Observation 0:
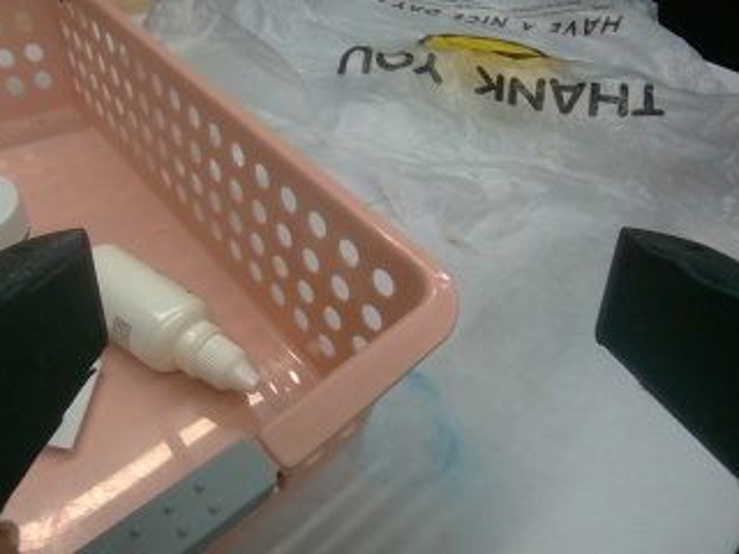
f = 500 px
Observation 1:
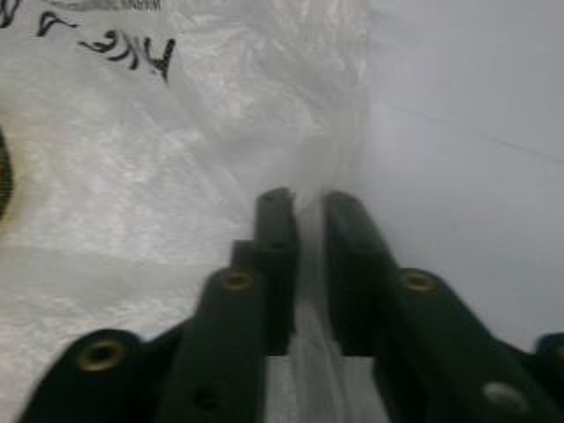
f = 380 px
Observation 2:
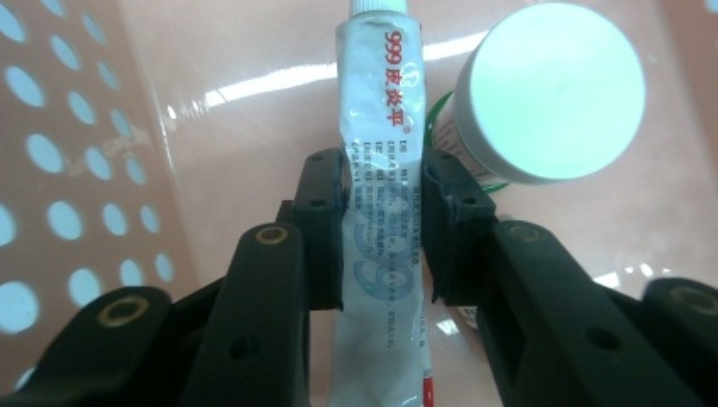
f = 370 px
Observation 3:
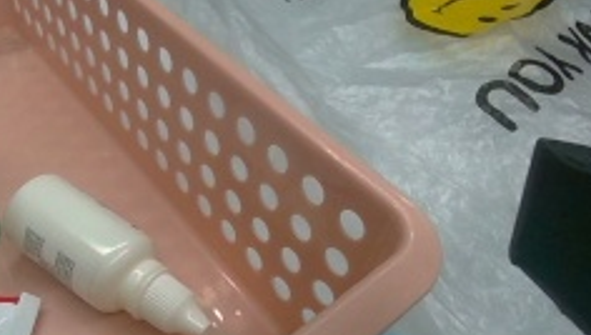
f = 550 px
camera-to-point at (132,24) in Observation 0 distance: 20.4cm
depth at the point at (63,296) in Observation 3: 18.7cm
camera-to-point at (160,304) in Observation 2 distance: 6.1cm
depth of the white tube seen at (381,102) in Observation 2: 9.0cm
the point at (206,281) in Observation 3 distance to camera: 20.3cm
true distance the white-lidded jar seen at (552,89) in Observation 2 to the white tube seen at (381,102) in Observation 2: 3.9cm
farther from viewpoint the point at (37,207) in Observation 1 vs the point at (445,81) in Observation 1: the point at (445,81) in Observation 1
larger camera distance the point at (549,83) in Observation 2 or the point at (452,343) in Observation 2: the point at (452,343) in Observation 2
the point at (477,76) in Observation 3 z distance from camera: 32.7cm
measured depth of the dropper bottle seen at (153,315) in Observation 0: 16.9cm
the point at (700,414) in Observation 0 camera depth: 7.1cm
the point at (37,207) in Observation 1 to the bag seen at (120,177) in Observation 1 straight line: 2.5cm
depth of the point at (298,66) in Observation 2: 13.5cm
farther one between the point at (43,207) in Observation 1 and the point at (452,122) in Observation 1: the point at (452,122) in Observation 1
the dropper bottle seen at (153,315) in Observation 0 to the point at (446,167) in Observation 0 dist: 20.0cm
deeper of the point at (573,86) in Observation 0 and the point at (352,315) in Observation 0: the point at (573,86) in Observation 0
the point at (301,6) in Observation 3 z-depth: 35.6cm
